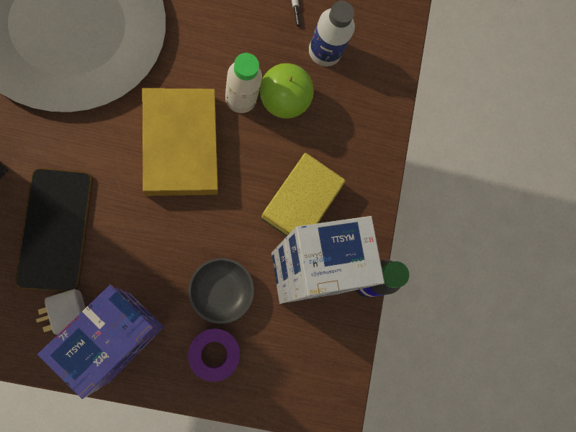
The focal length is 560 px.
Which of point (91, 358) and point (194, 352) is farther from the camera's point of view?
point (194, 352)

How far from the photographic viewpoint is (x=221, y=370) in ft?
2.27

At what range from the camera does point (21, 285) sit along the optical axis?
68.7cm

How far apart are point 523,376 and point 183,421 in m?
0.84

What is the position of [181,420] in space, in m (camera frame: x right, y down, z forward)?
(-0.241, 0.465, 1.279)

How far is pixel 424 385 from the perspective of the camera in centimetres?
137.6

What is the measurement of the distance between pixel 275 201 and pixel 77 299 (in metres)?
0.27

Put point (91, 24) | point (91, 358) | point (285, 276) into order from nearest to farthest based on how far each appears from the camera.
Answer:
point (91, 358), point (285, 276), point (91, 24)

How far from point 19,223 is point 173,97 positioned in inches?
9.91

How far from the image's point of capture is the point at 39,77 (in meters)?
0.74

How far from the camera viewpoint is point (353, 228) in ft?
1.82

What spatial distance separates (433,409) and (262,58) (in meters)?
0.98

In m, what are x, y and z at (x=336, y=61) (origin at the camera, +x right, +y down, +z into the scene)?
(0.070, -0.221, 0.807)

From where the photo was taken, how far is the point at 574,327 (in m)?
1.46

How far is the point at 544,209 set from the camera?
1513mm

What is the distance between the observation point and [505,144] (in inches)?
60.34

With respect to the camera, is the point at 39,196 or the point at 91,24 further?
the point at 91,24
